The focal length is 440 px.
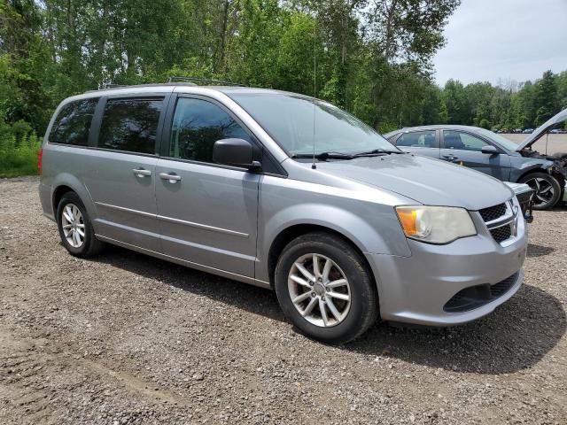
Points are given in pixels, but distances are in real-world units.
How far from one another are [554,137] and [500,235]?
6.96 meters

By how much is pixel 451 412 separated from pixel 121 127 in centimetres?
382

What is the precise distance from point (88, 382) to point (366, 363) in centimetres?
175

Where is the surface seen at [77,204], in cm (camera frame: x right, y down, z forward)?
(-232, -8, 500)

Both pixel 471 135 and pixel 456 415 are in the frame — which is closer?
pixel 456 415

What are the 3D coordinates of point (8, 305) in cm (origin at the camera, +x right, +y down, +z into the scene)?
(-239, 80, 385)

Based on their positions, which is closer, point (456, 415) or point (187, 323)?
point (456, 415)

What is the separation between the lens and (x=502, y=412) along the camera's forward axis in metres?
2.42

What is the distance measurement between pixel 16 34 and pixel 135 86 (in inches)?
845

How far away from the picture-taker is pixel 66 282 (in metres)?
4.39

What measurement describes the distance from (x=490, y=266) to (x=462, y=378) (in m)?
0.72

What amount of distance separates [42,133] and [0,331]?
21045mm

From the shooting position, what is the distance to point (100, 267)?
15.9ft

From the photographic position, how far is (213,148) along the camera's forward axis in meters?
3.35

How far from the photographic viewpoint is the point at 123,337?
3.29 m

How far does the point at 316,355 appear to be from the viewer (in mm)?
3021

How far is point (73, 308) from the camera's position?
12.5 feet

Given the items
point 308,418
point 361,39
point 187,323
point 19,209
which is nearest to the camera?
point 308,418

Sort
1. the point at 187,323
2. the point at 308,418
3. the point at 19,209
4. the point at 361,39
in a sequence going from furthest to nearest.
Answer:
the point at 361,39 > the point at 19,209 > the point at 187,323 > the point at 308,418

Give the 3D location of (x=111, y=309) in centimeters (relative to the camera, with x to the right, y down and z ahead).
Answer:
(-147, 83, 379)

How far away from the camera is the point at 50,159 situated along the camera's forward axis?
5.23 m

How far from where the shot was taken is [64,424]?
7.57 feet

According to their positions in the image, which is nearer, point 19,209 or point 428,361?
point 428,361
